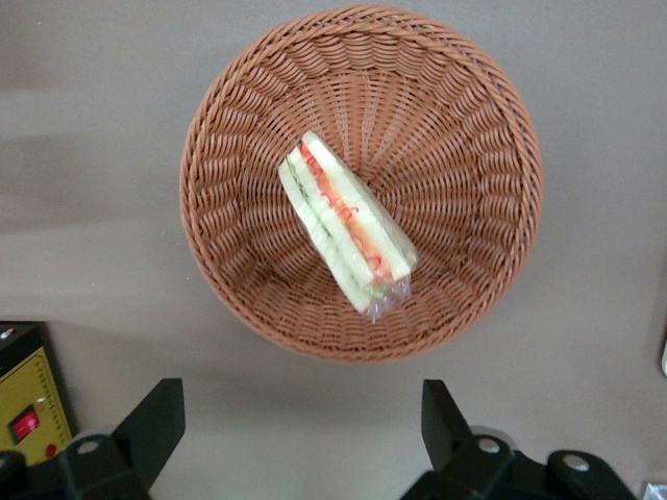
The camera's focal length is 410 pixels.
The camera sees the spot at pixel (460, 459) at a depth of 0.10 m.
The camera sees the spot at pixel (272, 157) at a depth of 0.36 m.
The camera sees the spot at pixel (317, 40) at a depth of 0.29 m.
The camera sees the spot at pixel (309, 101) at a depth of 0.34 m.
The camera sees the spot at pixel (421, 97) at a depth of 0.33 m.
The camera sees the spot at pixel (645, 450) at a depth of 0.47 m.
